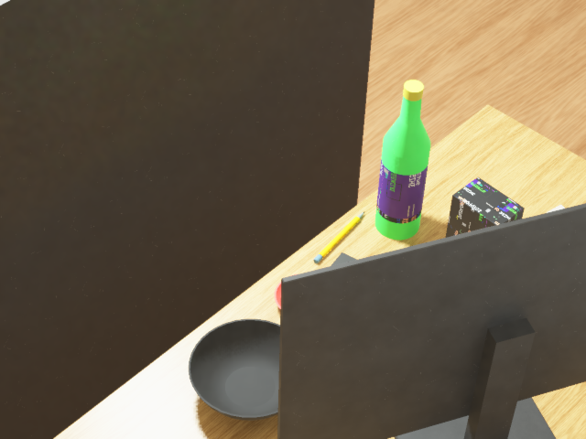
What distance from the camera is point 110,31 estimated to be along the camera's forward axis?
184.9 cm

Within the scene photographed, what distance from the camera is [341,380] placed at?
1.525 metres

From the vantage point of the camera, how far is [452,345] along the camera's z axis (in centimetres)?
155.5

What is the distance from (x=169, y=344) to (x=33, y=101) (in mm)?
806

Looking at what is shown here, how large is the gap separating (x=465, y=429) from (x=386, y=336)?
348 mm

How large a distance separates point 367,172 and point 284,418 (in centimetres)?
185.2

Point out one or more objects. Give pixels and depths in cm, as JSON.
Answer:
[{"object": "bottle", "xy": [404, 169], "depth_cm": 192.8}, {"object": "bowl", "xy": [238, 369], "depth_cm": 184.2}]

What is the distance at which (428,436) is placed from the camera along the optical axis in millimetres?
1758

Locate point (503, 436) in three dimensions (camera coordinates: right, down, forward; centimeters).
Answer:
(29.5, 30.5, 171.2)

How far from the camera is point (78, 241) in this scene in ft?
6.767

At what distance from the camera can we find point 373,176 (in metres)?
3.331

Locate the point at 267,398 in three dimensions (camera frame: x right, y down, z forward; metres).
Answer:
(-0.037, 0.265, 1.806)

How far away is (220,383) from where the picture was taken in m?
1.821

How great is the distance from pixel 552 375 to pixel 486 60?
7.000 feet

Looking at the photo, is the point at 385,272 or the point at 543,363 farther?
the point at 543,363

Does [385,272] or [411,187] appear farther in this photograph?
[411,187]

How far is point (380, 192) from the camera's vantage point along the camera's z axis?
1.998m

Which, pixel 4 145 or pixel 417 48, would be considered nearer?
pixel 4 145
